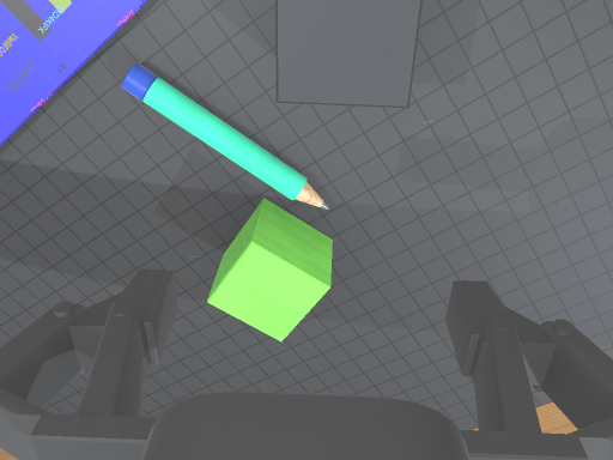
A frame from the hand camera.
### Find the real distance, not the image one, between the marker at (218,134) and the spot at pixel (416,17).
Approx. 12 centimeters

### How far back from the lens is the spot at pixel (224,217)?
Approx. 33 centimeters

### How much distance separates the camera from the block at (346,52)?
Approx. 21 centimeters

### how far away is the marker at (218,134) from the camera in this shot
Approx. 28 centimeters

### The spot at pixel (442,5) further away than the spot at pixel (402,210)? Return a boolean.
False

